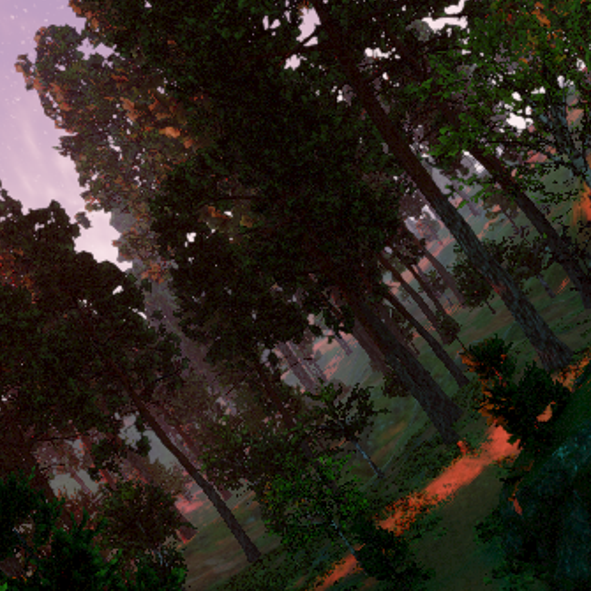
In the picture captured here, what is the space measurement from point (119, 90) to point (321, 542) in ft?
204

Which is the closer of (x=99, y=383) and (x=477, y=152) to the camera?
(x=477, y=152)

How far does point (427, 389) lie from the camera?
33.2 m

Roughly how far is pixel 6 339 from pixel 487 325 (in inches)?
1561

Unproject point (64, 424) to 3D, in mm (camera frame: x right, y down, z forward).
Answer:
(-16475, 9370, 39411)

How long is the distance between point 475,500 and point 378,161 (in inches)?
841

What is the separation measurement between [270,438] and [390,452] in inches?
410

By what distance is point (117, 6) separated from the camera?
38.0 metres

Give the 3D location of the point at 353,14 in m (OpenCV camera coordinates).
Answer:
(3.32, -15.42, 34.78)

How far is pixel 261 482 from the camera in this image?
37.7 meters

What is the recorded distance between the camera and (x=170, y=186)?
119 feet

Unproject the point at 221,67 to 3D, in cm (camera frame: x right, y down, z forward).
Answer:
(-380, -1139, 3138)

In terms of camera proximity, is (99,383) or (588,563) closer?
(588,563)

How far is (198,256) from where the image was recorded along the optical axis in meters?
39.6

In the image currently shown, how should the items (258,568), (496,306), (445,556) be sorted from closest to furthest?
(445,556), (258,568), (496,306)

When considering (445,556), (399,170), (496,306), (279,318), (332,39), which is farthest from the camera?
(496,306)

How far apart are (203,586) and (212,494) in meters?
6.82

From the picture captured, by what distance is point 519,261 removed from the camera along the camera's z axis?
141ft

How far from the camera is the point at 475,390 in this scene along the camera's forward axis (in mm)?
34535

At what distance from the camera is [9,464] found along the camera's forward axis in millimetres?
44981

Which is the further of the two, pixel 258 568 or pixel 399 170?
pixel 399 170

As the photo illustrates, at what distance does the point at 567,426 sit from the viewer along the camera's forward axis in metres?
14.7

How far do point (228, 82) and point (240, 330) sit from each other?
1437 cm
